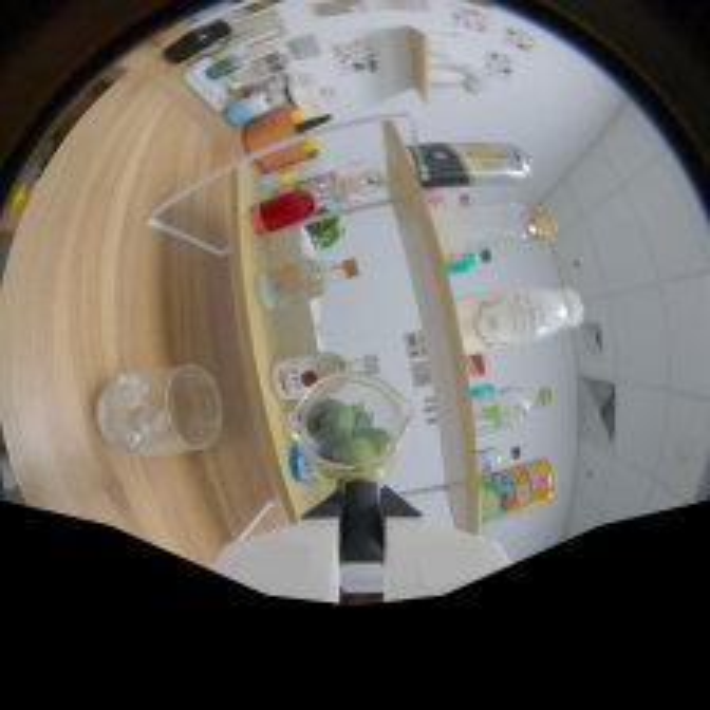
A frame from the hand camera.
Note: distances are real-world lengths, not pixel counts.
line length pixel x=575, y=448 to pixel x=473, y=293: 1771 mm
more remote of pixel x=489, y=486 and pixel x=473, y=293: Pixel x=473, y=293
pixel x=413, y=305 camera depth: 2008 mm
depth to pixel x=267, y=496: 454 mm
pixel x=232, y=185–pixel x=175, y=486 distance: 349 mm
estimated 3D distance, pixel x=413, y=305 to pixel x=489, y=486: 1876 mm
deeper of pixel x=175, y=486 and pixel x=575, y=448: Pixel x=575, y=448
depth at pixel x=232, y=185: 227 mm
